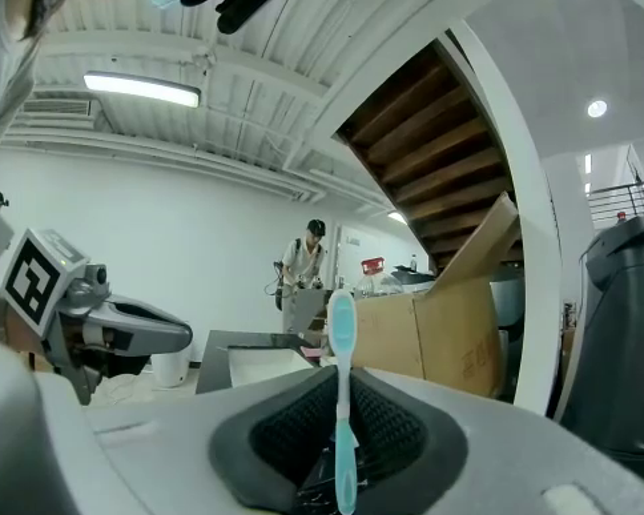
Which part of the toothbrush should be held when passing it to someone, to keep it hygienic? Handle
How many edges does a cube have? 12 edges
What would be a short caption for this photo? Gripper holding a toothbrush indoors
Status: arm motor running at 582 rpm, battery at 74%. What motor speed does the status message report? 582 rpm
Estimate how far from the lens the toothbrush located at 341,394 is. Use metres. About 0.10 meters
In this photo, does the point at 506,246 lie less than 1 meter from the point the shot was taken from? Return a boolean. True
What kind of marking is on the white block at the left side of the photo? Black and white square marker
